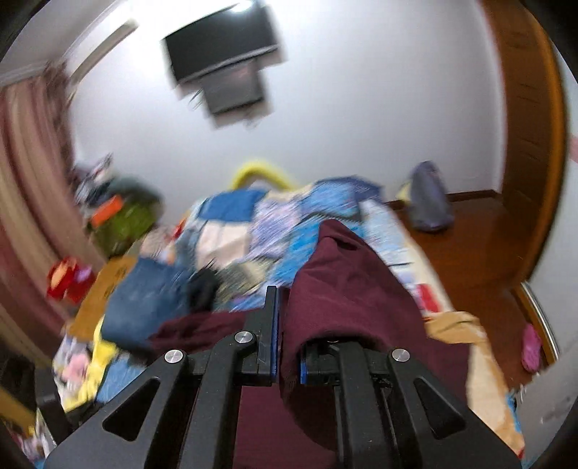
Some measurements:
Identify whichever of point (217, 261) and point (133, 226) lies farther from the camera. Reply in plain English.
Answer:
point (133, 226)
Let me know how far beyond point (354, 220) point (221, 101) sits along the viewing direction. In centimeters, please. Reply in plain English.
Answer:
Estimated 52.0 cm.
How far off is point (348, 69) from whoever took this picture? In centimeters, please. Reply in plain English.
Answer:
Roughly 104.1 cm.
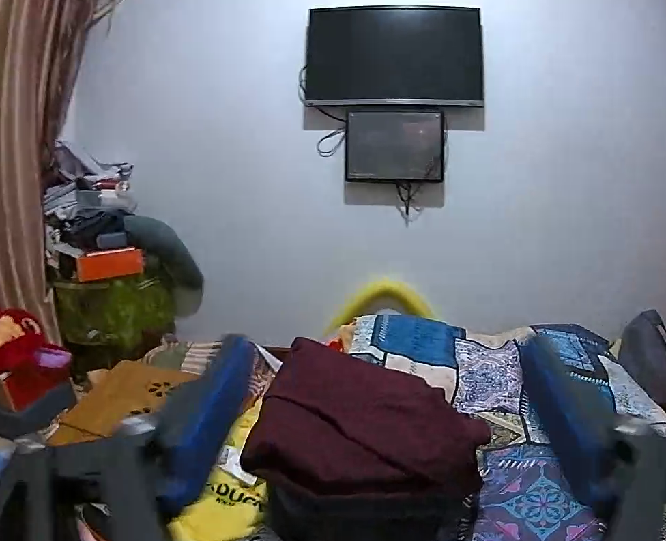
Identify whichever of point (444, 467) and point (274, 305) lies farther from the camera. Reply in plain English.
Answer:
point (274, 305)
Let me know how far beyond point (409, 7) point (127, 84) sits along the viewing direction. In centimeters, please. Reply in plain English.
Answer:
Estimated 29.9 cm.
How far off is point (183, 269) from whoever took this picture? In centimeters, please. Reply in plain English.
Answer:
Roughly 176.4 cm.
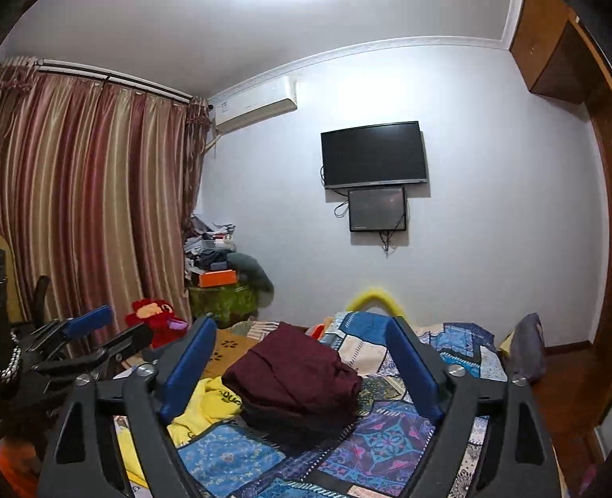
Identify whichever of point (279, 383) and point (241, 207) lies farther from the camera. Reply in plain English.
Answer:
point (241, 207)
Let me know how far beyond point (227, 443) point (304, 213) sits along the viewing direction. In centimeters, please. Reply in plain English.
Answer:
Estimated 142.0 cm.
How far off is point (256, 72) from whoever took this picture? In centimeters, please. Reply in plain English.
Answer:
Roughly 174.8 cm.
